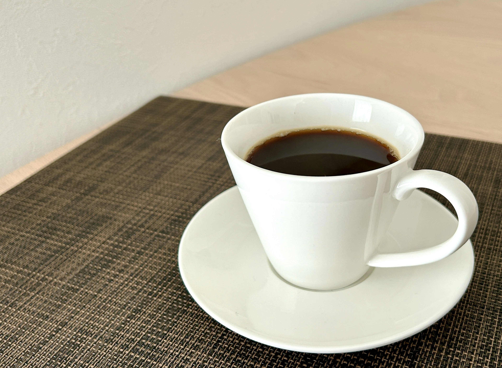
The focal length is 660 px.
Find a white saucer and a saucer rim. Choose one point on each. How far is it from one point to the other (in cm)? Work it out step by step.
White saucer: at (313, 313), depth ≈ 31.2 cm
Saucer rim: at (320, 348), depth ≈ 28.4 cm
Gap across the image ≈ 1.0 cm
Depth gap = 31.2 − 28.4 = 2.8 cm
Total distance = √(gap across the image² + depth gap²) = √(1.0² + 2.8²) = 3.0 cm
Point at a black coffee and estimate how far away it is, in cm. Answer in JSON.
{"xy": [323, 153], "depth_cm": 35.2}
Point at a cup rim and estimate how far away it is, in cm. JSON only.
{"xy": [331, 177], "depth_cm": 28.8}
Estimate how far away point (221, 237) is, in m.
0.363
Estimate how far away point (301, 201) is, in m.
0.296
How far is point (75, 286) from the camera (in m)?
0.358
